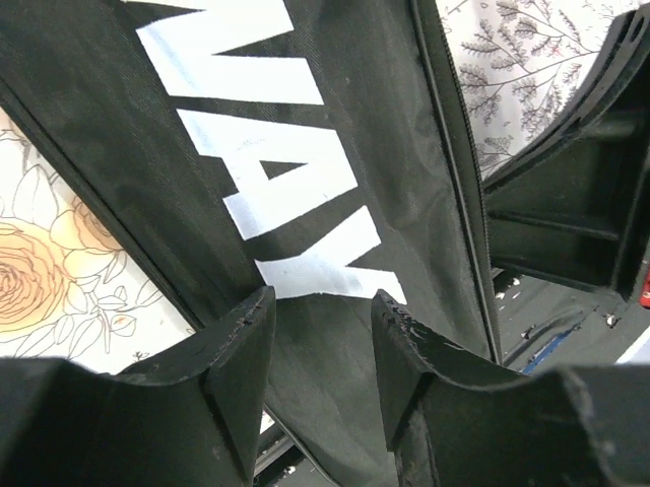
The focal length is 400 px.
- Depth to the spot at pixel 166,238, please.
A. 13.9cm B. 3.4cm C. 6.9cm D. 1.7cm
- A
- How far does the spot at pixel 389,391 lie from the point of view of this shot?
A. 11.2cm B. 21.6cm C. 41.8cm D. 5.8cm
- A
- Estimate the real-world distance between the spot at pixel 389,391 and the spot at pixel 43,461.
A. 4.4cm B. 9.1cm C. 2.1cm D. 1.0cm
- B
- Estimate the camera's range to the spot at pixel 148,50.
A. 12.6cm B. 4.3cm C. 21.5cm D. 7.4cm
- A
- I'm trying to tell which is farther from the camera, the spot at pixel 562,169 or the spot at pixel 43,461.
A. the spot at pixel 562,169 B. the spot at pixel 43,461
- A
